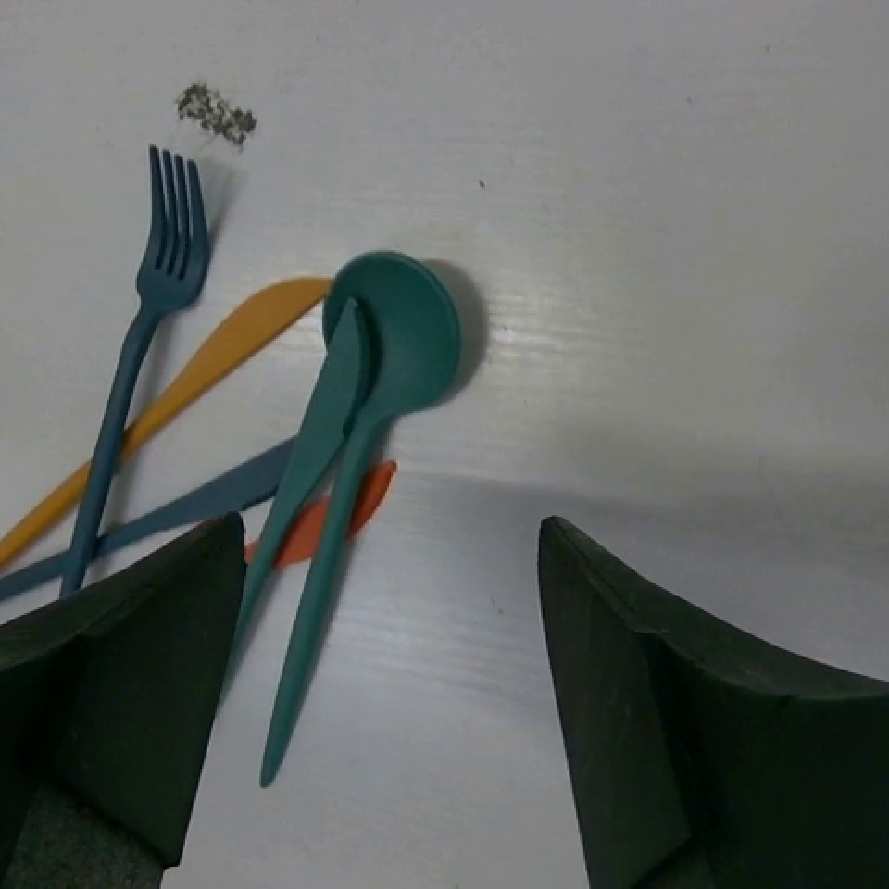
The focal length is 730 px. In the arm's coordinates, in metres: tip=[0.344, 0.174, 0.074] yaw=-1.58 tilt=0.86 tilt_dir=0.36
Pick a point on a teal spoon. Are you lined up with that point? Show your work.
Teal spoon: pixel (413, 328)
Going straight down, the gripper lands at: (475, 492)
Offset right in the image ~ -0.013 m
Offset up in the image ~ 0.044 m
Image right, in the arm's axes = (cos(yaw), sin(yaw)) = (cos(-1.58), sin(-1.58)) = (-0.009, -1.000)
Image up, in the arm's axes = (-sin(yaw), cos(yaw)) = (1.000, -0.009)
Move = offset right * image right + offset up * image up = -0.013 * (-0.009, -1.000) + 0.044 * (1.000, -0.009) = (0.044, 0.013) m
Target = tip + move = (0.344, 0.174) + (0.044, 0.013) = (0.388, 0.187) m
Distance to move = sqrt(0.044**2 + 0.013**2) = 0.046 m
Lined up (within 0.02 m)? 0.046 >= 0.02, so no
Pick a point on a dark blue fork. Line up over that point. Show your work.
Dark blue fork: pixel (171, 273)
Going straight down, the gripper lands at: (475, 492)
Offset right in the image ~ -0.099 m
Offset up in the image ~ 0.063 m
Image right, in the arm's axes = (cos(yaw), sin(yaw)) = (cos(-1.58), sin(-1.58)) = (-0.009, -1.000)
Image up, in the arm's axes = (-sin(yaw), cos(yaw)) = (1.000, -0.009)
Move = offset right * image right + offset up * image up = -0.099 * (-0.009, -1.000) + 0.063 * (1.000, -0.009) = (0.064, 0.098) m
Target = tip + move = (0.344, 0.174) + (0.064, 0.098) = (0.408, 0.272) m
Distance to move = sqrt(0.064**2 + 0.098**2) = 0.117 m
Lined up before the move (within 0.02 m)? 0.117 >= 0.02, so no
